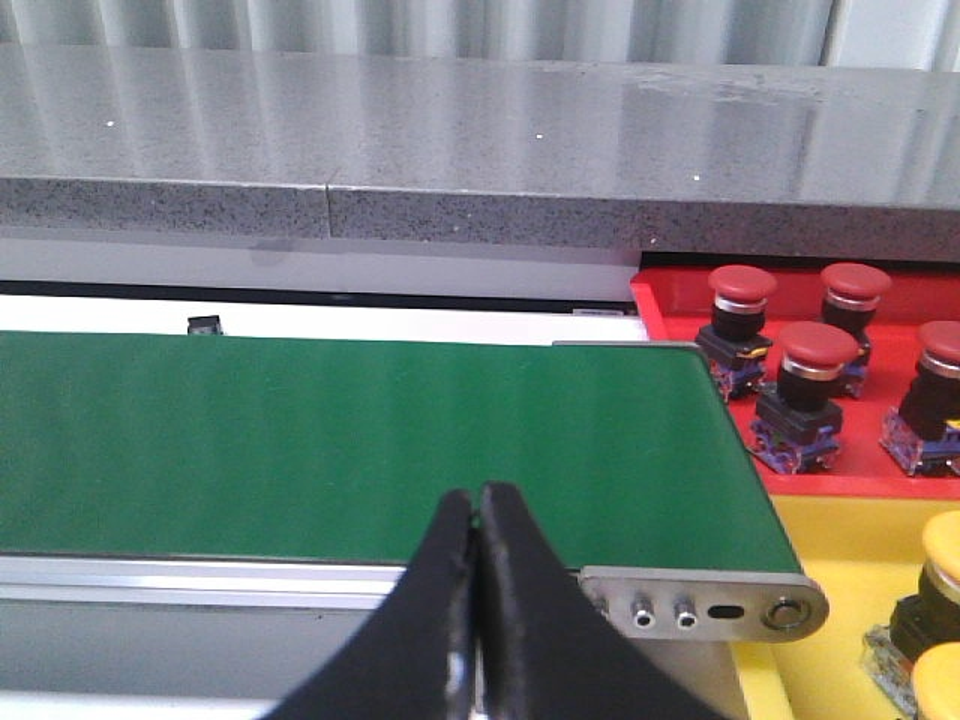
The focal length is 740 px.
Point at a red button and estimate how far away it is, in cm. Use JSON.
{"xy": [741, 284], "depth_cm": 41.6}
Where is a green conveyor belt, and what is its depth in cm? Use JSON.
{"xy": [147, 443], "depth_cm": 30.0}
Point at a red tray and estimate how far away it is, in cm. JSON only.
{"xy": [675, 299], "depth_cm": 53.8}
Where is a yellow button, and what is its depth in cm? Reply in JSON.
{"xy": [941, 531], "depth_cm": 25.2}
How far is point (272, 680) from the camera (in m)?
0.273
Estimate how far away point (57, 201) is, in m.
0.523
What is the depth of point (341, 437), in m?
0.305
